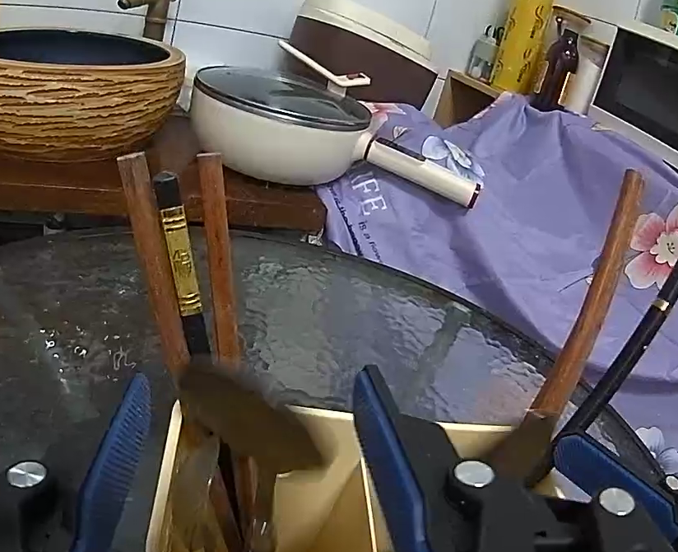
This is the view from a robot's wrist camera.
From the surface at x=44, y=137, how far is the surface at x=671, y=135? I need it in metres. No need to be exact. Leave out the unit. 1.05
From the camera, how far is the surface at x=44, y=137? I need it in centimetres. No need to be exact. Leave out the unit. 55
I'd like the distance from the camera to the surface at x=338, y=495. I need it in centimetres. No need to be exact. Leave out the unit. 19
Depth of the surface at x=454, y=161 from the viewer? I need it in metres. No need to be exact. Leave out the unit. 0.76
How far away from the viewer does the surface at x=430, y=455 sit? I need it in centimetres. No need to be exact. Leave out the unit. 9
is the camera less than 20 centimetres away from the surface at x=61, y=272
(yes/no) No.
